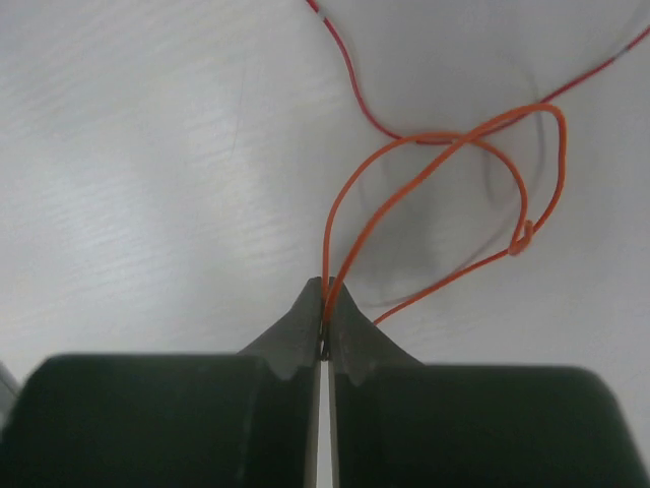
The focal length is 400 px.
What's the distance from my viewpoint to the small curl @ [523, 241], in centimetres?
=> 15.1 centimetres
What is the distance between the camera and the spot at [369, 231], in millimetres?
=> 152 millimetres
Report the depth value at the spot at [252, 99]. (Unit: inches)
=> 5.4 inches
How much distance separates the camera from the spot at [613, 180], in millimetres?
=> 140 millimetres
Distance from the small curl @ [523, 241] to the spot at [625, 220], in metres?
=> 0.036 metres
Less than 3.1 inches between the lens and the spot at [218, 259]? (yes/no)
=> no
